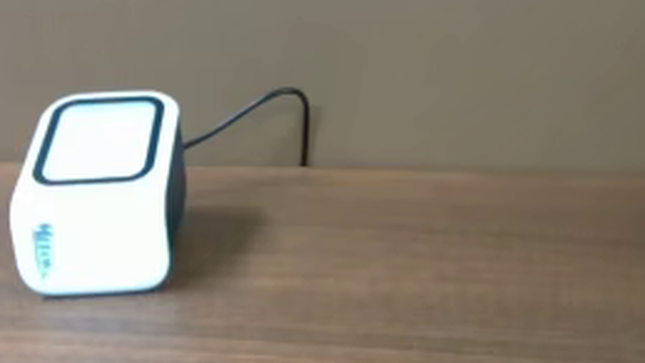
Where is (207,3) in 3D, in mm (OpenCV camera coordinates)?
(-83, -132, 615)

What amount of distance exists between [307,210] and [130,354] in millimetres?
183

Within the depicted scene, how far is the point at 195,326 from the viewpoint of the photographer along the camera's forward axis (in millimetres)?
461

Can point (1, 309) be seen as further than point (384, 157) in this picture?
No

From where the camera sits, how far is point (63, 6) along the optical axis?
0.638m

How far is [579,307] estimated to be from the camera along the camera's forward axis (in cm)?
44.5

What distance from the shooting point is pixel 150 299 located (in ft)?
1.604

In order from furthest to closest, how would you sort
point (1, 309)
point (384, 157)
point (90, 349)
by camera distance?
point (384, 157) → point (1, 309) → point (90, 349)

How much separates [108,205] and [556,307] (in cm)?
26.3

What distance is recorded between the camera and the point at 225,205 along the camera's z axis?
59.9 centimetres

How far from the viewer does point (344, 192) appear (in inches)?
23.75

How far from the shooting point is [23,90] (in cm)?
67.6

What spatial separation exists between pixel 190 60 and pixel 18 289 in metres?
0.220

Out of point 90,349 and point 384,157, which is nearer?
point 90,349

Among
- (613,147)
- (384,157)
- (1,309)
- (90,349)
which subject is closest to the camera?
(90,349)

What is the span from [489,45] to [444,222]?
139 millimetres

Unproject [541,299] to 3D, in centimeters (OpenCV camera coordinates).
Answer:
(12.7, 6.8, 45.6)

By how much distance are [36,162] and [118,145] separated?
0.049 m

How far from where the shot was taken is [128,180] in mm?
489

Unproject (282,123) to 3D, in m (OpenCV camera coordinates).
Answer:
(-0.029, -0.046, 0.647)

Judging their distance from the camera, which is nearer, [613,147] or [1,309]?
[1,309]

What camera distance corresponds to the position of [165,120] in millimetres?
530

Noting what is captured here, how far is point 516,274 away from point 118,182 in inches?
9.61
